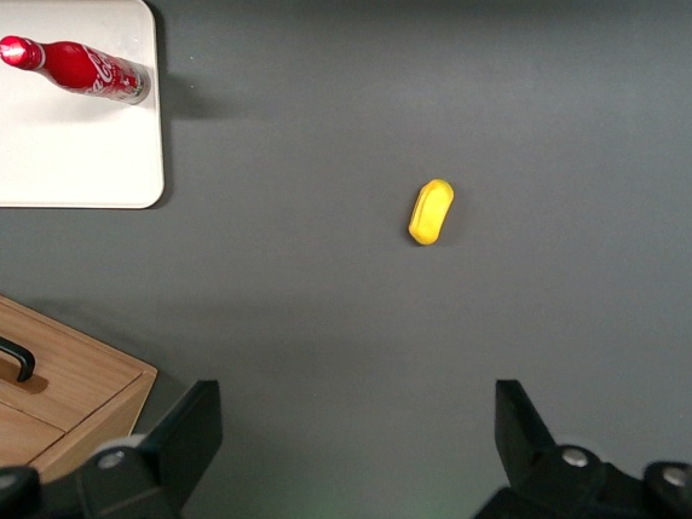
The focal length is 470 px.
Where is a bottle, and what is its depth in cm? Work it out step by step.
Location: (79, 68)
Edge pixels: (66, 88), (81, 45)
Apparent size = sqrt((81 - 66)**2 + (88 - 45)**2) = 46 px
Physical size ~ 4.8 cm
Depth = focal length * physical size / apparent size = 470 * 4.8 / 46 = 49.0 cm
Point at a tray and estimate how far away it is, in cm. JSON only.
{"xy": [65, 149], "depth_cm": 60.8}
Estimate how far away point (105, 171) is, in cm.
61.2
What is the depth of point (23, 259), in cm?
63.1
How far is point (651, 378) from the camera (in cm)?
64.9
